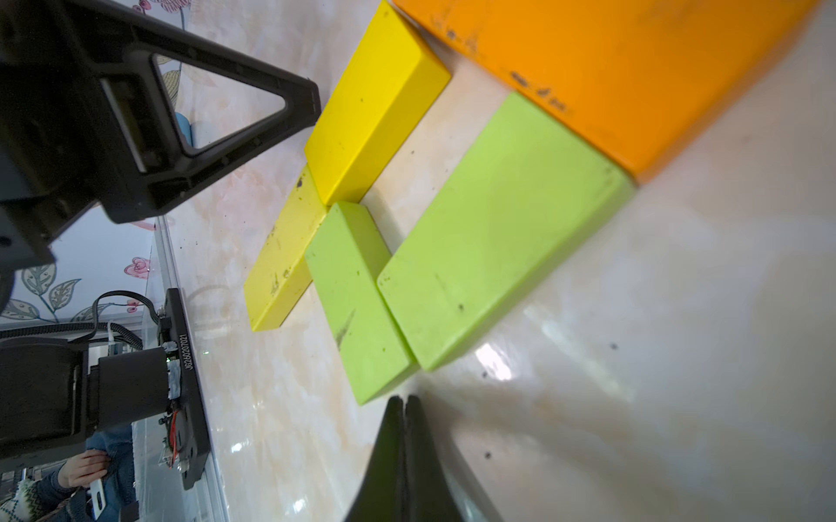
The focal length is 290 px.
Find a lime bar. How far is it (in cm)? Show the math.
Position in the image: (532, 191)
Edges: (414, 354), (576, 137)
Span in the image = √((576 − 414)² + (354 − 137)²) = 271 px
Physical span ≈ 6.0 cm
Depth = focal length × physical span / span in the image = 290 × 6.0 / 271 = 6.4 cm
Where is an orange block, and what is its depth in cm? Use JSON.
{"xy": [631, 69], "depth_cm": 4.9}
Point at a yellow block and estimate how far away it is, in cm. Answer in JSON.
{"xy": [393, 80], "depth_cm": 8.8}
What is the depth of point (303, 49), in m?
0.155
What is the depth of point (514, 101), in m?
0.062
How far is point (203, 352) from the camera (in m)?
0.272
